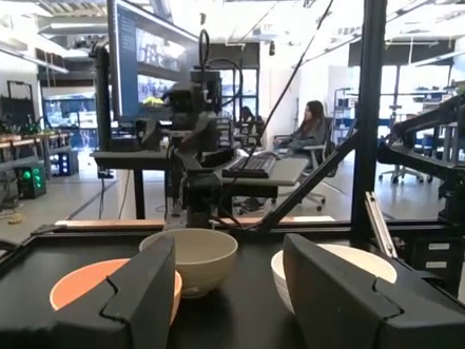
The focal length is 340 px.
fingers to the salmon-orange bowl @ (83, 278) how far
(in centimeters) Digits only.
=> 38.6
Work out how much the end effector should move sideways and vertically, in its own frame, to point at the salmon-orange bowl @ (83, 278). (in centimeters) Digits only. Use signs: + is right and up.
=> [-16.3, -20.3]
